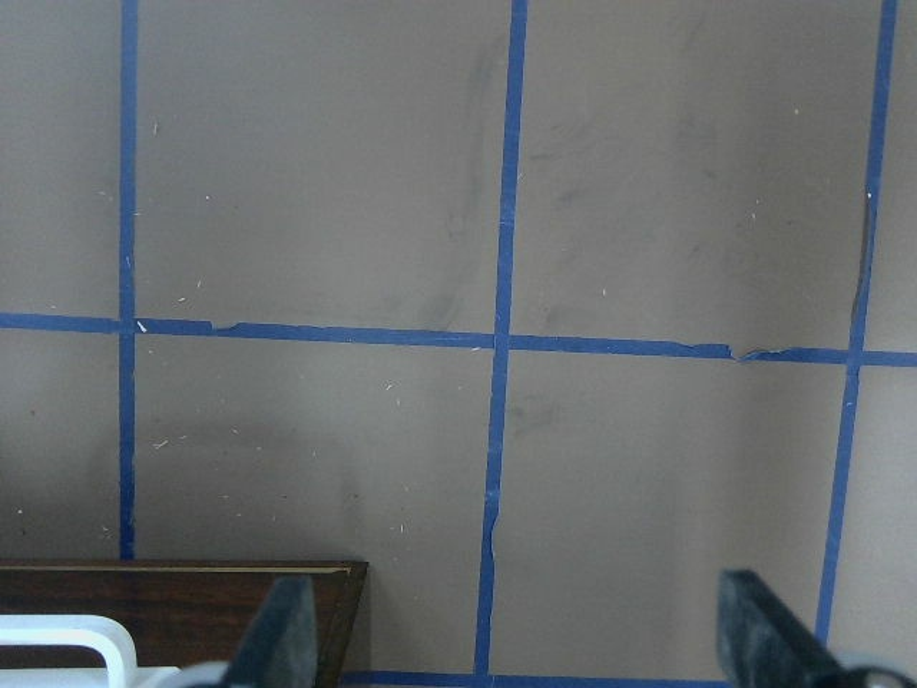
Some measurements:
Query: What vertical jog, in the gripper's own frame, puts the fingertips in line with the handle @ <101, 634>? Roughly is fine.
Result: 8 centimeters down
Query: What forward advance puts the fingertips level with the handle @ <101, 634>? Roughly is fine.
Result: roughly 11 centimeters
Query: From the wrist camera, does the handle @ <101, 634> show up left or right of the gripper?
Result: left
